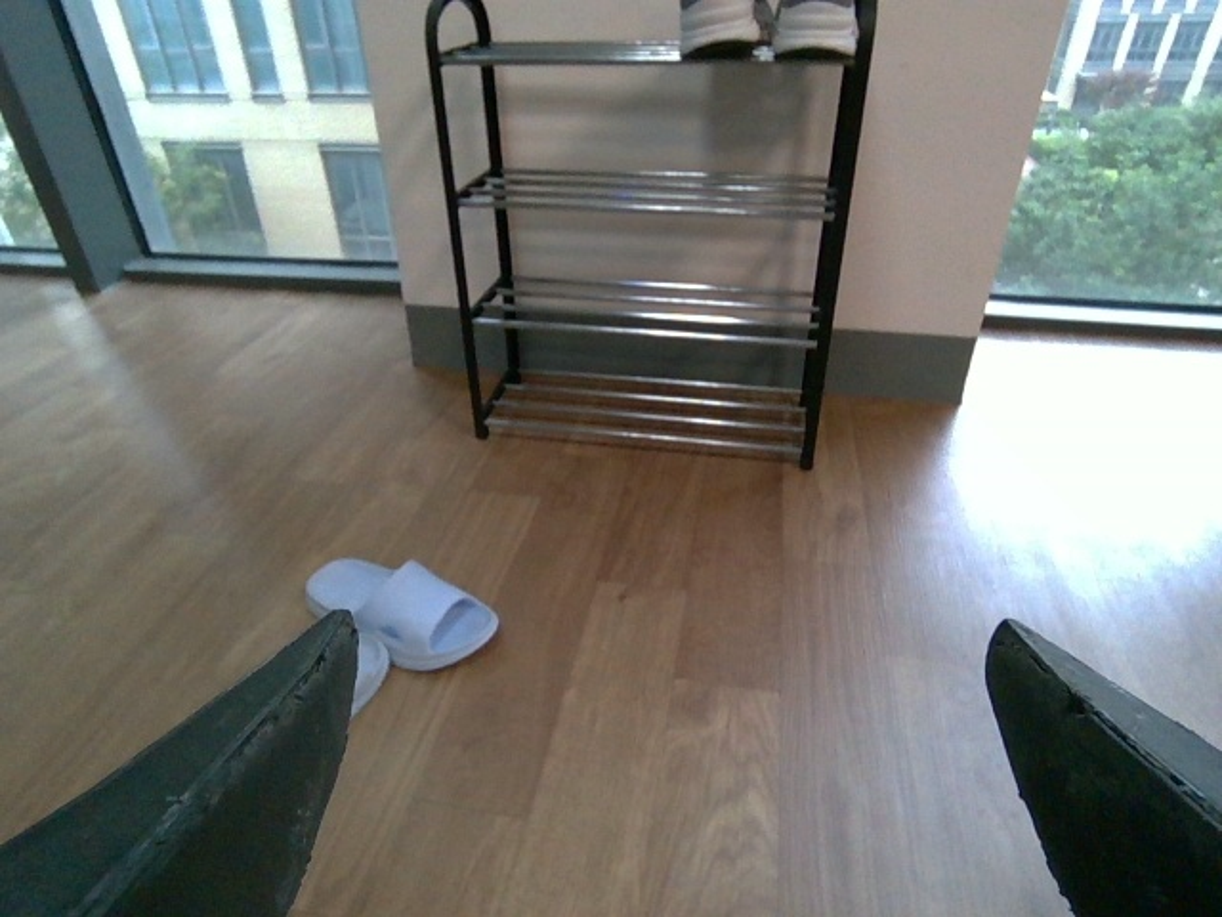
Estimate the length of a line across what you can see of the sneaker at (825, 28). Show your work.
True span ≈ 7.4 cm
Edges: (778, 28), (856, 28)
Span in the image = 856 − 778 = 78 px
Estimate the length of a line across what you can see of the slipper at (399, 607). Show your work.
True span ≈ 8.3 cm
Edges: (380, 639), (424, 570)
Span in the image = √((424 − 380)² + (639 − 570)²) = 82 px
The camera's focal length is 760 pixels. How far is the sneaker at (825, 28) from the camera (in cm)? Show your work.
Depth = focal length × true span ÷ span in the image = 760 × 7.4 ÷ 78 = 72.1 cm
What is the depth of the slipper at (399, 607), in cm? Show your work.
Depth = focal length × true span ÷ span in the image = 760 × 8.3 ÷ 82 = 76.9 cm
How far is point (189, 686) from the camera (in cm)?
74.3
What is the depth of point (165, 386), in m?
1.269
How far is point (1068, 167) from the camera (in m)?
1.325
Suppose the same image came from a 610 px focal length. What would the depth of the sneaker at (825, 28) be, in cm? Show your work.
Depth = focal length × true span ÷ span in the image = 610 × 7.4 ÷ 78 = 57.9 cm
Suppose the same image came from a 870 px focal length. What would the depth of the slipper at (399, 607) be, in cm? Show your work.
Depth = focal length × true span ÷ span in the image = 870 × 8.3 ÷ 82 = 88.1 cm
